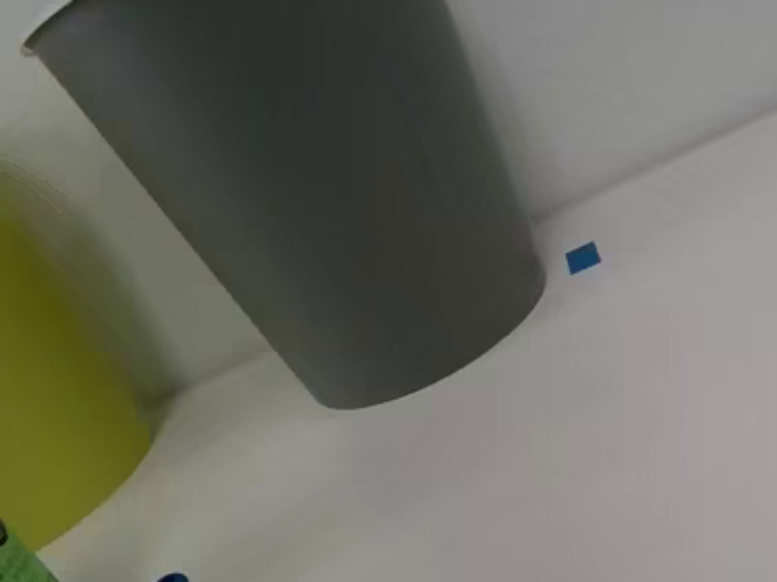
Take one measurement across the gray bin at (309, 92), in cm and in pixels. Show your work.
Physical size ≈ 16.7 cm
Edge pixels: (175, 223), (472, 75)
Size in pixels = √((472 − 175)² + (223 − 75)²) = 332 px
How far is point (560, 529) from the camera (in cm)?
27.4
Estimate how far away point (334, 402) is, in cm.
45.1
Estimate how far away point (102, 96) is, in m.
0.359
